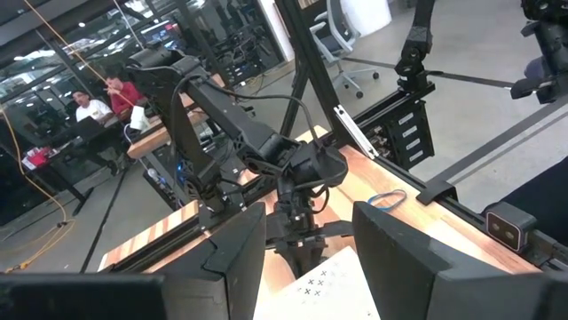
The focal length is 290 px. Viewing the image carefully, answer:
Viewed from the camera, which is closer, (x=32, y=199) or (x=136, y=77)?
(x=136, y=77)

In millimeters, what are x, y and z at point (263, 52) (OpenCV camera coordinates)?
(-170, -826, 2139)

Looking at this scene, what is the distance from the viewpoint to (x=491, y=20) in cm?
312.2

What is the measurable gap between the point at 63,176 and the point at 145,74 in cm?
537.4

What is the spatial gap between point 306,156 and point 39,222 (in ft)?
19.806

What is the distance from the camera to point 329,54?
307.3cm

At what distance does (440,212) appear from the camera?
1.526 ft

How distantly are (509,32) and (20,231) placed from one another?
729.2 centimetres

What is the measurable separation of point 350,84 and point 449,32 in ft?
4.515

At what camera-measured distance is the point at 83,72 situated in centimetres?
403.6

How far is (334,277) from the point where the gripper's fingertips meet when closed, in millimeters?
218

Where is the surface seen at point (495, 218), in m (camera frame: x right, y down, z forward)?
(0.267, 0.070, 0.362)

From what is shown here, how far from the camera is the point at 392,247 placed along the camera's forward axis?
0.246ft

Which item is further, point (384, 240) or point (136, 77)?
point (136, 77)

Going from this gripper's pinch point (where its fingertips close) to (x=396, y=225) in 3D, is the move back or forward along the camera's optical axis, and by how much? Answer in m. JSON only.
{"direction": "back", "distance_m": 0.026}

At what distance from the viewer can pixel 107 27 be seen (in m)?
3.894

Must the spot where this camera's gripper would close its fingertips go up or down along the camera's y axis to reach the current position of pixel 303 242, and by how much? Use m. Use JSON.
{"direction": "down", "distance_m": 0.107}

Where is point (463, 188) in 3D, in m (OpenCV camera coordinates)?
(0.971, 0.136, 1.558)

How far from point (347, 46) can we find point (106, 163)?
4.282 meters

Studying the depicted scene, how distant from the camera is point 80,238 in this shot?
3.474 m

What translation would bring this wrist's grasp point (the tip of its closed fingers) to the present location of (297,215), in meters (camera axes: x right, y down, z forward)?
(0.008, 0.062, 0.334)

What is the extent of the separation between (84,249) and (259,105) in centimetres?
264.0

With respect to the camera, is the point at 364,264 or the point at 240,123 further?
the point at 240,123

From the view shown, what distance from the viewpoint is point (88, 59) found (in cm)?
398.8

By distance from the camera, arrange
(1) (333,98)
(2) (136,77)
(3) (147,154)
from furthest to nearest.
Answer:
(3) (147,154), (1) (333,98), (2) (136,77)

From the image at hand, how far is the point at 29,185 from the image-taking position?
4.490 metres

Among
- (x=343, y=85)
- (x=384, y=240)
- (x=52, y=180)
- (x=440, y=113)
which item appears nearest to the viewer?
(x=384, y=240)
